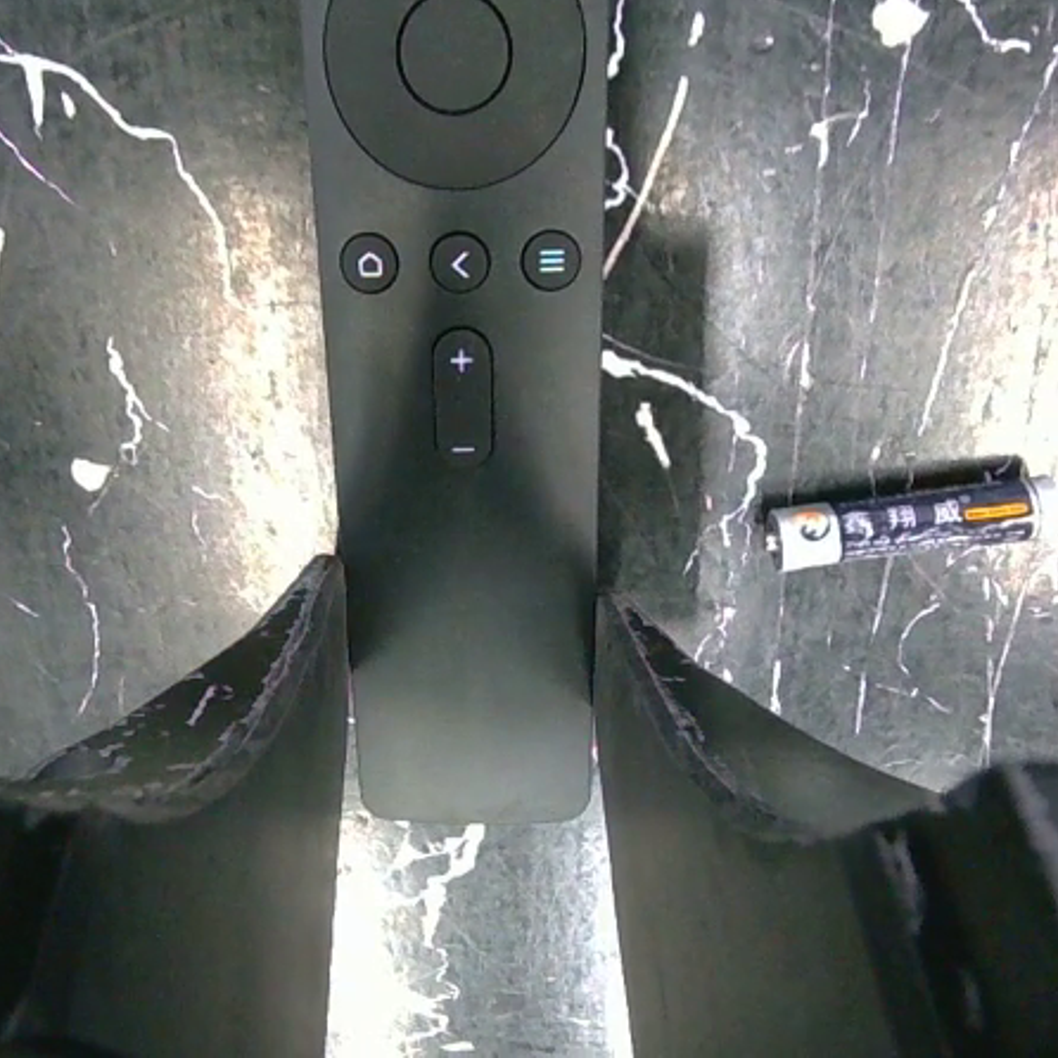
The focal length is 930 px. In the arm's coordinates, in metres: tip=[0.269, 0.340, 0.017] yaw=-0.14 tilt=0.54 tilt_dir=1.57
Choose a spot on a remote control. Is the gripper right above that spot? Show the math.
Remote control: pixel (454, 32)
Going straight down, the gripper lands at: (486, 619)
Error right in the image ≈ -0.002 m
Error up in the image ≈ 0.084 m
Image right, in the arm's axes = (cos(yaw), sin(yaw)) = (cos(-0.14), sin(-0.14)) = (0.990, -0.140)
Image up, in the arm's axes = (-sin(yaw), cos(yaw)) = (0.140, 0.990)
Move = error right × image right + error up × image up = -0.002 × (0.990, -0.140) + 0.084 × (0.140, 0.990) = (0.010, 0.083) m
Target = tip + move = (0.269, 0.340) + (0.010, 0.083) = (0.279, 0.423) m
Length of the move = √(0.010² + 0.083²) = 0.084 m
Lined up (within 0.02 m)? 0.084 ≥ 0.02, so no
